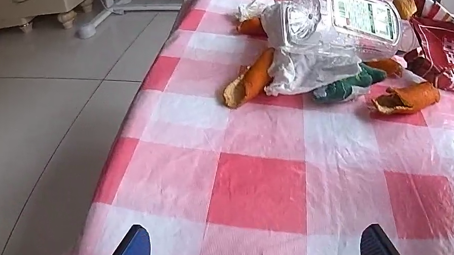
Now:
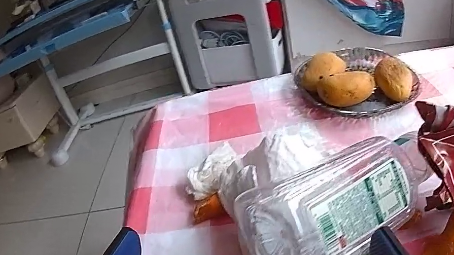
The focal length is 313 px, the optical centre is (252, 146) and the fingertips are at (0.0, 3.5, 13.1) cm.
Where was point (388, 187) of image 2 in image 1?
[382, 19]
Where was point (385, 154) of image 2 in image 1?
[385, 3]
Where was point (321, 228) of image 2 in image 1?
[337, 5]
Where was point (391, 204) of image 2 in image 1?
[382, 29]
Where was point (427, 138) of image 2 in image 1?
[416, 20]
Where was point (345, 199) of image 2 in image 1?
[354, 2]
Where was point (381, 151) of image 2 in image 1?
[383, 0]
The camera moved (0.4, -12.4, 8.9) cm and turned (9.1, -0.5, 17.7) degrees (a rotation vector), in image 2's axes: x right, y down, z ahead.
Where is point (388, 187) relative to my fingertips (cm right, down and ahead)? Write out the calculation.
Same point in image 1: (382, 19)
Lens distortion: too large to triangulate
Depth by eye ≈ 16.4 cm
Right of the camera ≈ 7.6 cm
Down from the camera ≈ 2.3 cm
From the fingertips = (right, down, depth) - fingertips = (7.6, 2.3, 16.4) - (0.0, 3.5, 13.1) = (7.6, -1.2, 3.3) cm
Between the fingers? no
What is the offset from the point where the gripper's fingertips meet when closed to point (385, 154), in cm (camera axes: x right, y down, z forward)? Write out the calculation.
Same point in image 1: (385, 3)
Lens distortion: too large to triangulate
Depth by eye ≈ 17.2 cm
Right of the camera ≈ 7.8 cm
Down from the camera ≈ 0.5 cm
From the fingertips = (right, down, depth) - fingertips = (7.8, 0.5, 17.2) - (0.0, 3.5, 13.1) = (7.8, -3.0, 4.1) cm
Between the fingers? no
